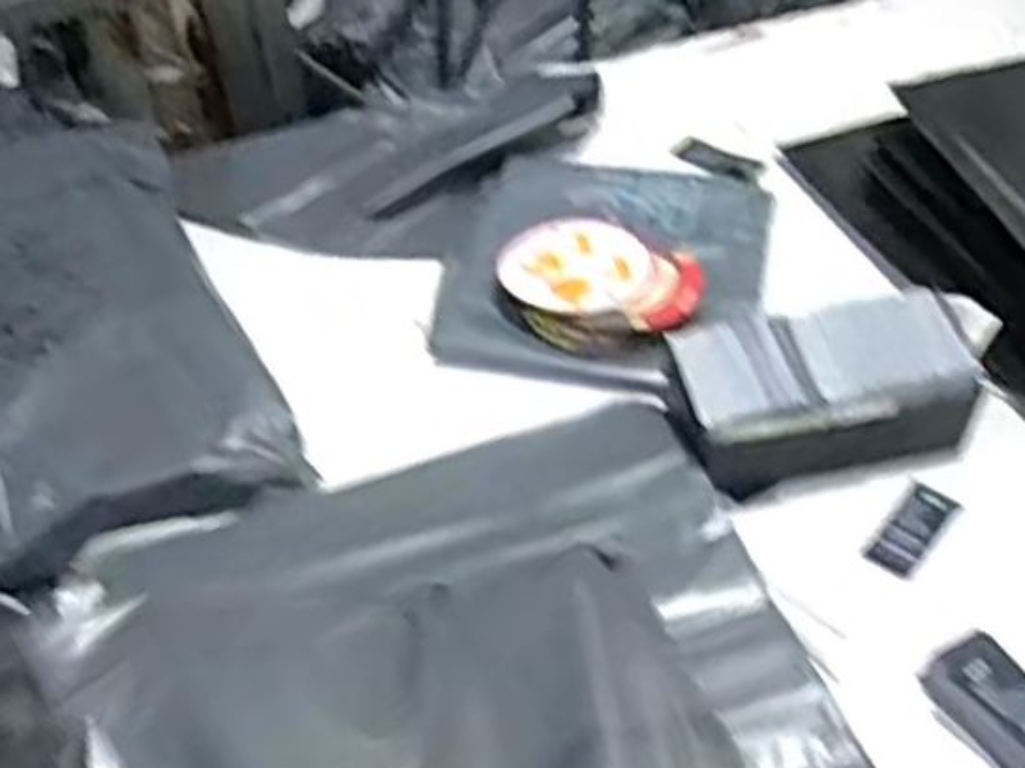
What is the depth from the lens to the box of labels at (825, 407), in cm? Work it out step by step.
Edges: (691, 418), (983, 349)
Actual size across the view ~ 22.8 cm
Size in the image = sqrt((983 - 691)**2 + (418 - 349)**2) = 300 px
Focal length ~ 1190 px
Distance from the camera = focal length * actual size / size in the image = 1190 * 22.8 / 300 = 90.4 cm
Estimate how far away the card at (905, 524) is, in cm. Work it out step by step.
Edges: (941, 492), (882, 569)
Actual size across the view ~ 7.2 cm
Size in the image = sqrt((941 - 882)**2 + (569 - 492)**2) = 97 px
Distance from the camera = focal length * actual size / size in the image = 1190 * 7.2 / 97 = 88.3 cm
